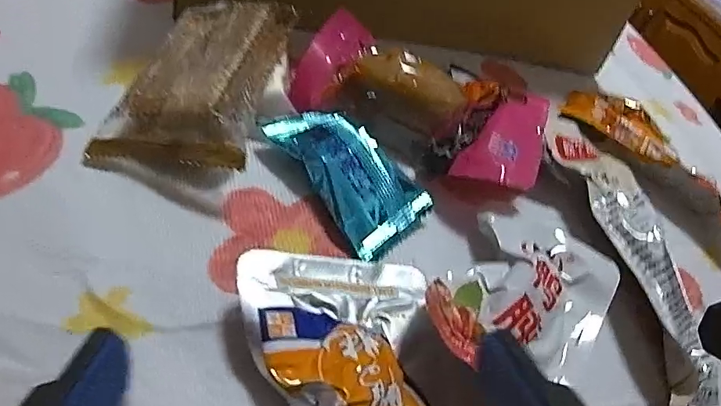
Input: What is the longest dimension of the teal packet at pixel (369, 197)? Roughly is fine.
Output: Tip to tip, the teal packet at pixel (369, 197) measures about 60 millimetres.
Input: I'd like to know the distance between the teal packet at pixel (369, 197) and the pink packet at pixel (507, 151). Roughly is fine.
Output: Taking depth into account, the teal packet at pixel (369, 197) and the pink packet at pixel (507, 151) are 61 millimetres apart.
Input: The teal packet at pixel (369, 197) less wide than 40 millimetres? (yes/no)
Output: Yes
